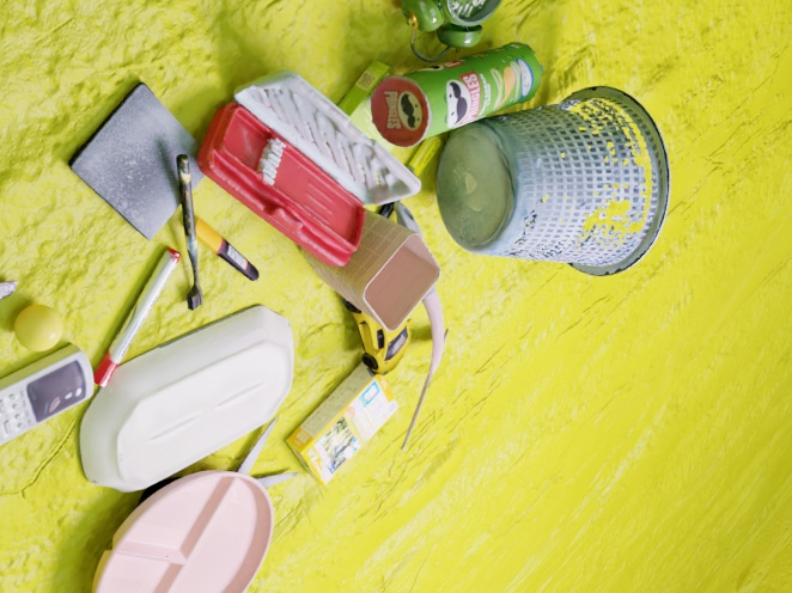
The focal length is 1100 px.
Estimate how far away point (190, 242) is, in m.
1.01
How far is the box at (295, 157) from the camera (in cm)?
102.3
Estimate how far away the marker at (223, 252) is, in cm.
107.6
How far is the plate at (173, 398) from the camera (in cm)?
113.0
